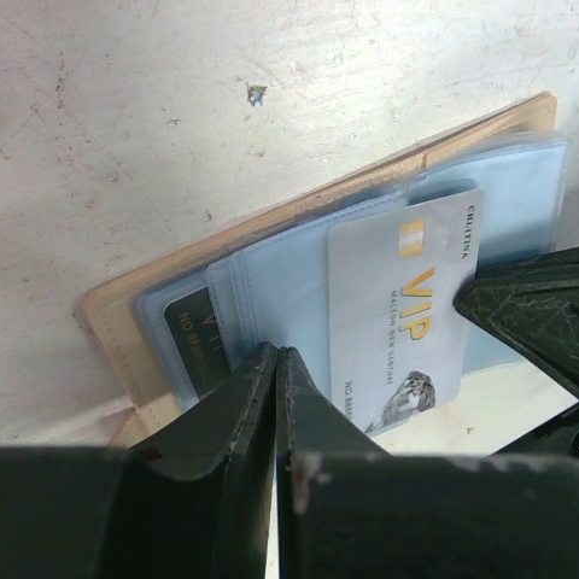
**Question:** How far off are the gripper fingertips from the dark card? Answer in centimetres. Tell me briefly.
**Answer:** Distance from the fingertips to the dark card: 2.7 cm.

